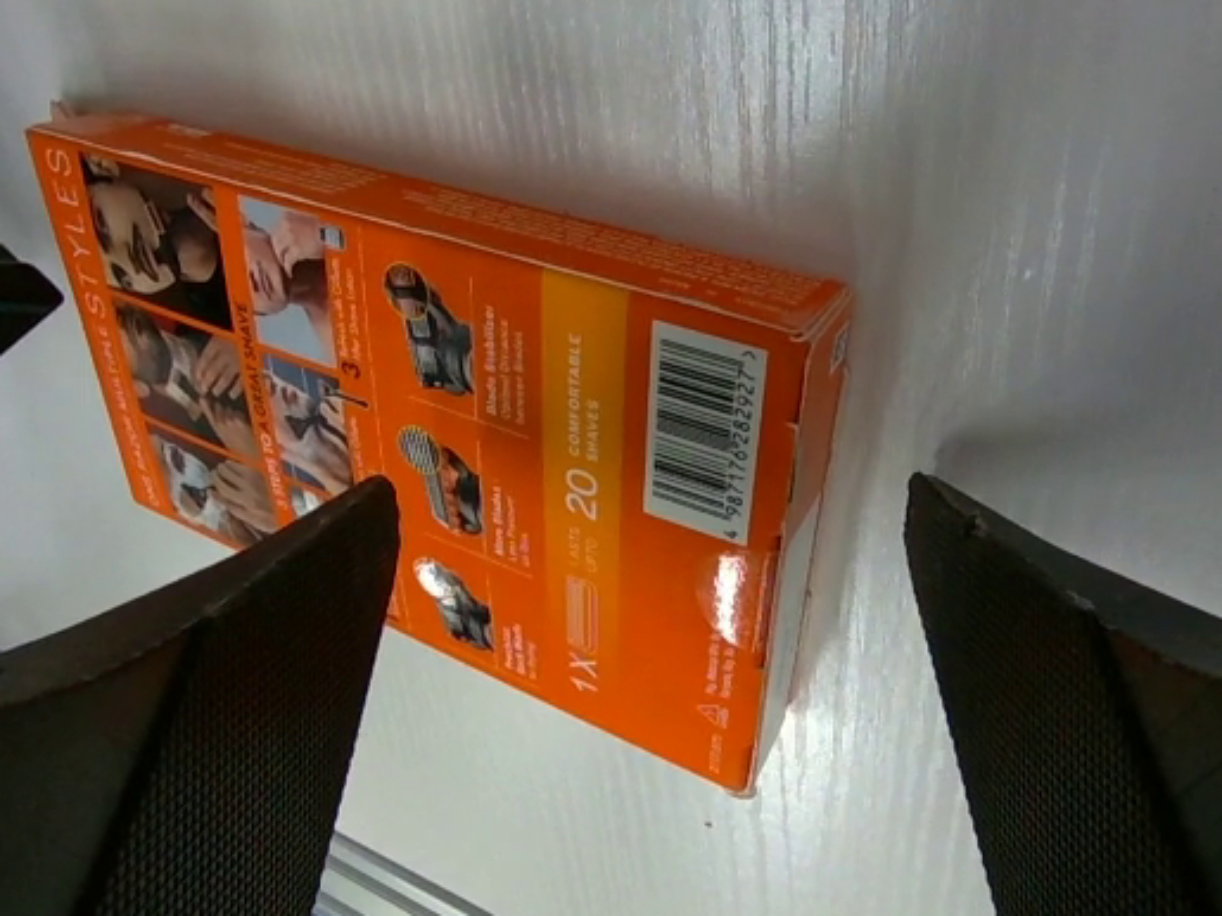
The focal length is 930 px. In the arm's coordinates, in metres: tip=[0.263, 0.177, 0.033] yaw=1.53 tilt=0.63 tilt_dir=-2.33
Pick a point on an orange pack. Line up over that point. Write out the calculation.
Orange pack: at (592, 404)
Where the gripper would land: (649, 495)
Offset right in the image ≈ -0.011 m
Offset up in the image ≈ 0.015 m
Image right, in the arm's axes = (cos(yaw), sin(yaw)) = (cos(1.53), sin(1.53)) = (0.041, 0.999)
Image up, in the arm's axes = (-sin(yaw), cos(yaw)) = (-0.999, 0.041)
Move = offset right × image right + offset up × image up = -0.011 × (0.041, 0.999) + 0.015 × (-0.999, 0.041) = (-0.015, -0.010) m
New position = tip + move = (0.263, 0.177) + (-0.015, -0.010) = (0.248, 0.167) m
Length of the move = √((-0.015)² + (-0.010)²) = 0.018 m
Lined up to begin with (within 0.02 m)? 0.018 < 0.02, so yes
